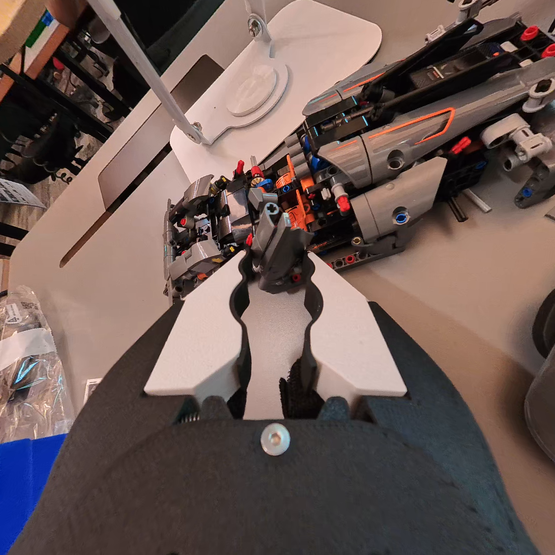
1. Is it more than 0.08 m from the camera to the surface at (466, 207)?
yes
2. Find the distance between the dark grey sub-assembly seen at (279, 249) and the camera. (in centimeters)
approx. 12.3 cm
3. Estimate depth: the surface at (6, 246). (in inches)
approx. 68.6 in
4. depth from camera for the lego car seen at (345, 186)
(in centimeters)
approx. 12.7 cm
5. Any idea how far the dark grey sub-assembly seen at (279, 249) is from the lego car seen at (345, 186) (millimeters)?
approx. 50 mm
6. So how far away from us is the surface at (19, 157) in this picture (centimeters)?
approx. 151.8 cm
